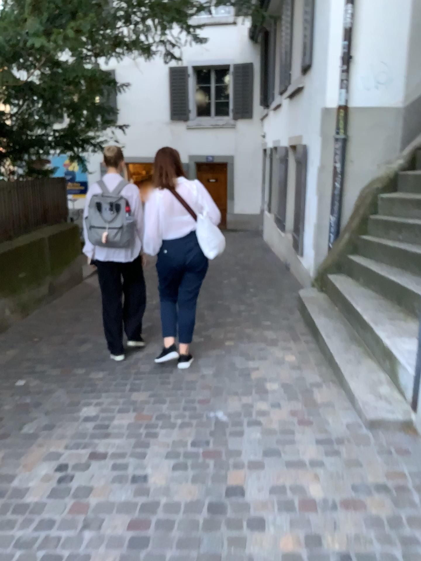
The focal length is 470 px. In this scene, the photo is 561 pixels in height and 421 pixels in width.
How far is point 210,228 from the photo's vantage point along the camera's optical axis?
3428 millimetres

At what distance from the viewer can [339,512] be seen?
2.03 m

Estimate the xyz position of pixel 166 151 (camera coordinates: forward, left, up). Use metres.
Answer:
(3.46, 0.31, 0.90)

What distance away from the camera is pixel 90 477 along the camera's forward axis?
2.36 metres

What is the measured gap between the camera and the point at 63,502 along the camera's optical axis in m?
2.19

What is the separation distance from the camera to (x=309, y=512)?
6.68ft

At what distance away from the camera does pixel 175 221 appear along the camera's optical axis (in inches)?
135

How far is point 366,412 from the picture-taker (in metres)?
2.78

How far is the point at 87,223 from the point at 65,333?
4.83 ft

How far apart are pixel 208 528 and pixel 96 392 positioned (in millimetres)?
1590

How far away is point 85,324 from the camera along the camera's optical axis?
497 centimetres

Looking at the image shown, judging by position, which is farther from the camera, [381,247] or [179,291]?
[381,247]

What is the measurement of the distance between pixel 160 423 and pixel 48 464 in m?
0.68

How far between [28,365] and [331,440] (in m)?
2.52

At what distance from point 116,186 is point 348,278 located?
2579mm

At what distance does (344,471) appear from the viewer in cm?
231

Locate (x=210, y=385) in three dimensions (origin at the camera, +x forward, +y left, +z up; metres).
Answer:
(3.38, -0.01, -0.79)

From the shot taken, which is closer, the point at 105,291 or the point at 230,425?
the point at 230,425

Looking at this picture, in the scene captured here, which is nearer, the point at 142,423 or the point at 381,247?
the point at 142,423

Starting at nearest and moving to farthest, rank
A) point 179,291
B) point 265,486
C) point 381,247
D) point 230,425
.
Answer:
point 265,486 → point 230,425 → point 179,291 → point 381,247

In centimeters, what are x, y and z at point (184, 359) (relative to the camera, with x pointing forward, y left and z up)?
(374, 20, -67)

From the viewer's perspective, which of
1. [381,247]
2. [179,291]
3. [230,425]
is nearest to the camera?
[230,425]

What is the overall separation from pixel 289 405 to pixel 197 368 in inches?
36.6
